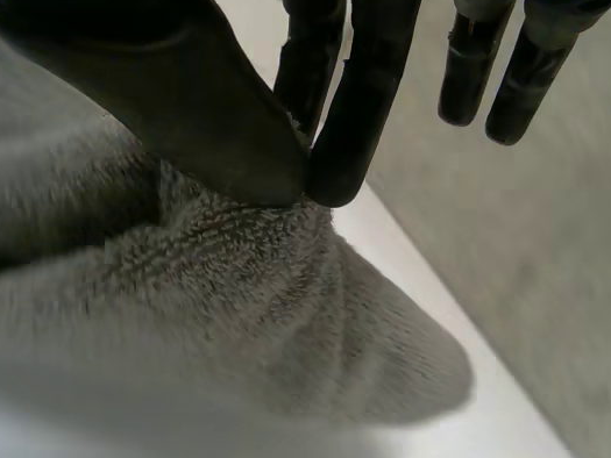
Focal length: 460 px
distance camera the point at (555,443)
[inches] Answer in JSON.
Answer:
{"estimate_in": 21.8}
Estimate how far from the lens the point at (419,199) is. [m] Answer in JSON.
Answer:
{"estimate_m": 0.770}
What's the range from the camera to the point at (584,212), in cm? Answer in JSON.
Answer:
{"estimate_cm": 60.1}
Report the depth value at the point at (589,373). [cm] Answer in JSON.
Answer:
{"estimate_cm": 56.4}
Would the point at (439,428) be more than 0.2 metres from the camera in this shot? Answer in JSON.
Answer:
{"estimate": true}
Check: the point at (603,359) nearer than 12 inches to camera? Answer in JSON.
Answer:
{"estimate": false}
